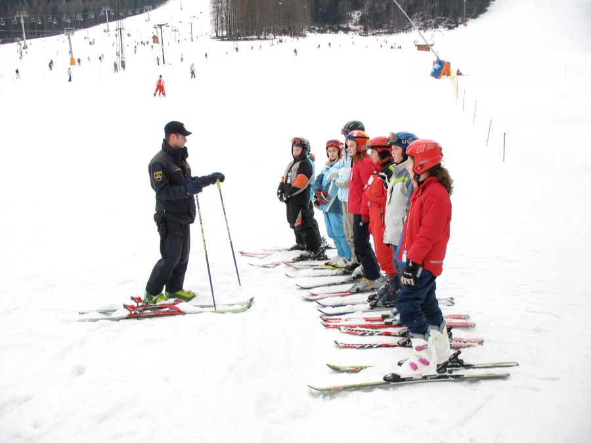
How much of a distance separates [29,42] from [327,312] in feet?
262

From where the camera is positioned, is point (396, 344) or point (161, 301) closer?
point (396, 344)

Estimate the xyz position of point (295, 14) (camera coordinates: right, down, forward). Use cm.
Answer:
(-6, -3515, 7669)

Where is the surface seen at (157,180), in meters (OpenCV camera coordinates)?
(-1.38, -0.41, 4.52)

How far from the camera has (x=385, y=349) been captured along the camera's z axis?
386 centimetres

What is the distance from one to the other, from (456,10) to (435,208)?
87.7 m

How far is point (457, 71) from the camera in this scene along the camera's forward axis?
33.4 m

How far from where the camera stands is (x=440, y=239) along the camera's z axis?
327 centimetres

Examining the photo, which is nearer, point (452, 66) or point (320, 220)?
point (320, 220)

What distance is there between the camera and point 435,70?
30.2 m

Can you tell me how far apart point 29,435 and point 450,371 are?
2.90 m

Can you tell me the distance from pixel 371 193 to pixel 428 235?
1.32 metres

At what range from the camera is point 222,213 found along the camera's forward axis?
9.09m

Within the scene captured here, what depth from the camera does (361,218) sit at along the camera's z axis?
488 centimetres

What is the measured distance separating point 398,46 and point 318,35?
22960 mm

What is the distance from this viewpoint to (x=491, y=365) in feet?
11.5

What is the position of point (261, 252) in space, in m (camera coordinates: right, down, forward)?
(-0.54, 0.48, 7.04)

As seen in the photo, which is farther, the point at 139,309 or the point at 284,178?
the point at 284,178

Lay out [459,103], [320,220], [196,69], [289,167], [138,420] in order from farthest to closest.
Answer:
[196,69] → [459,103] → [320,220] → [289,167] → [138,420]

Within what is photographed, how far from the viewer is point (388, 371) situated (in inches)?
138

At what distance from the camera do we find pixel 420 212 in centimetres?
332

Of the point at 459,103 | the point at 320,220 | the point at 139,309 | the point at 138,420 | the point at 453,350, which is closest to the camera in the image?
the point at 138,420

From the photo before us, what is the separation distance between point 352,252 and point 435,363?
8.78 ft
